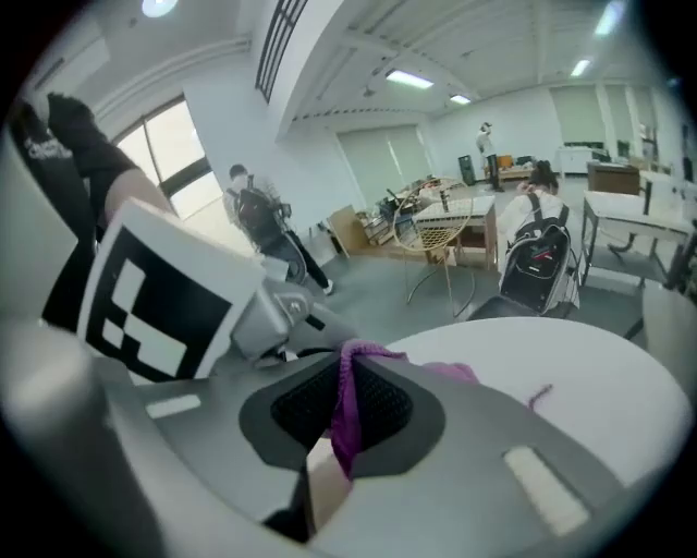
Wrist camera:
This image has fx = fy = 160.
The point at (358, 192) has a depth from the camera of 360cm.
The point at (243, 142) sits 220cm from the camera.
The camera sees the point at (310, 232) at a depth of 313cm.
The camera sees the point at (211, 164) at a depth of 204cm.
